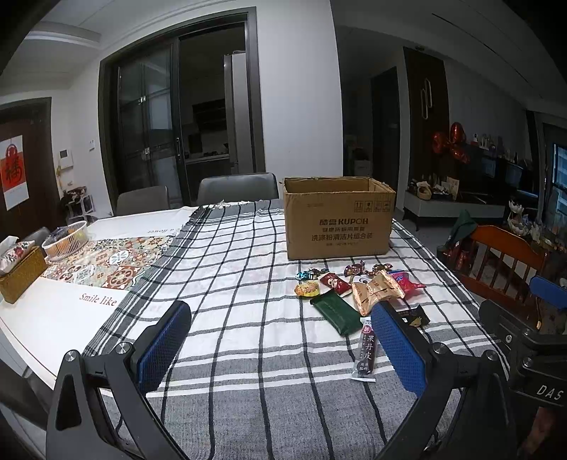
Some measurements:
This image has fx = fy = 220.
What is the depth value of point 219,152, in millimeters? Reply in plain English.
Point 219,152 appears at a camera distance of 3566 millimeters.

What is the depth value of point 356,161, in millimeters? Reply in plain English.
Point 356,161 appears at a camera distance of 3477 millimeters.

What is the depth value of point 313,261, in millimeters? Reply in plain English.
Point 313,261 appears at a camera distance of 471 millimeters.

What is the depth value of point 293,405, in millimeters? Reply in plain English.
Point 293,405 appears at a camera distance of 196 millimeters.

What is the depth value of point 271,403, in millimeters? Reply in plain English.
Point 271,403 appears at a camera distance of 200 millimeters.

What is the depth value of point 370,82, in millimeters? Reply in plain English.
Point 370,82 appears at a camera distance of 2780 millimeters.

